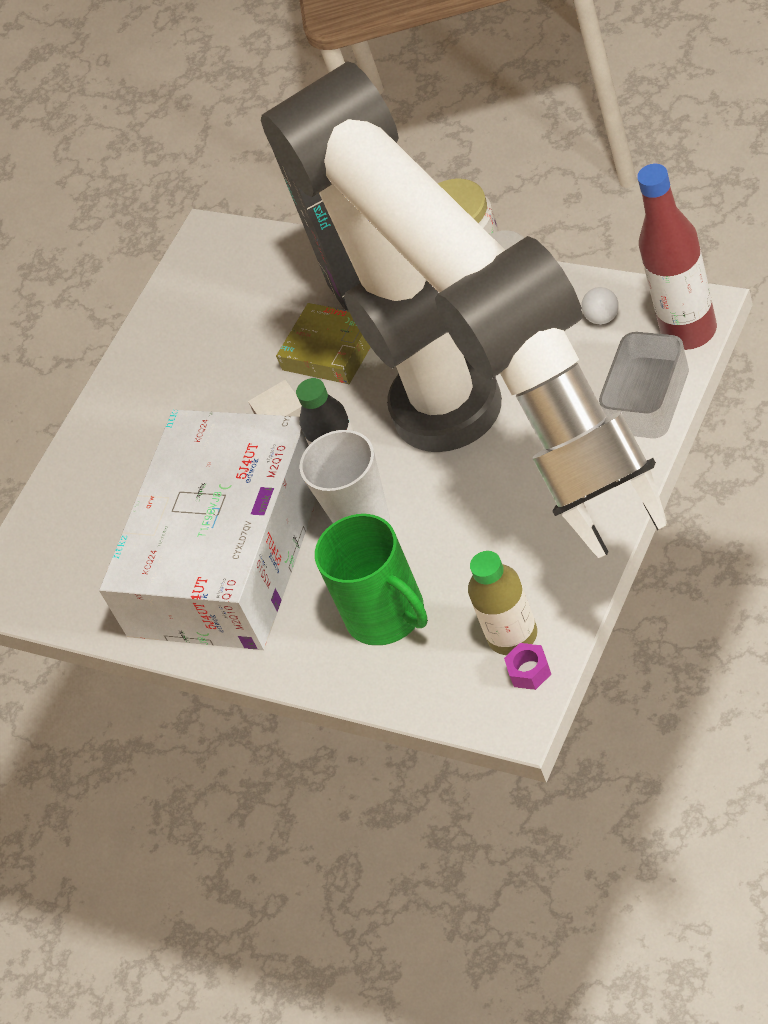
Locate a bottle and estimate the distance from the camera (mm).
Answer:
[674, 263], 2347 mm

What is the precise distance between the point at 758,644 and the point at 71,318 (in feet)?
4.461

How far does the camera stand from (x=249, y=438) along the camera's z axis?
2.416 metres

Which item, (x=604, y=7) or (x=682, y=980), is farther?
(x=604, y=7)

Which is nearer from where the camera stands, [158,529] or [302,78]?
[158,529]

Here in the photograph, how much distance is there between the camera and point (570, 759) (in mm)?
3110

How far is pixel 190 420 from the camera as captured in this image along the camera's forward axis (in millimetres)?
2453

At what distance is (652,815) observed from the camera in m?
3.026

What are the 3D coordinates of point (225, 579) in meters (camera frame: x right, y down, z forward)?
(-0.157, 0.067, 2.310)

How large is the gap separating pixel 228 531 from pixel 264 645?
121mm

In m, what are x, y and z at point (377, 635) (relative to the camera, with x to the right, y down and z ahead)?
(-0.006, 0.122, 2.306)

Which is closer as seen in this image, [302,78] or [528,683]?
[528,683]

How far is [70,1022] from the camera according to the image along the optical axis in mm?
3064

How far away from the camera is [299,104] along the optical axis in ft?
7.156

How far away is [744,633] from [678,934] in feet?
1.493

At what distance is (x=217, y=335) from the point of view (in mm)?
2643

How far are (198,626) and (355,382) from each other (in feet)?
1.176

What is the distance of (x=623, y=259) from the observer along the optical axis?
3.635 m
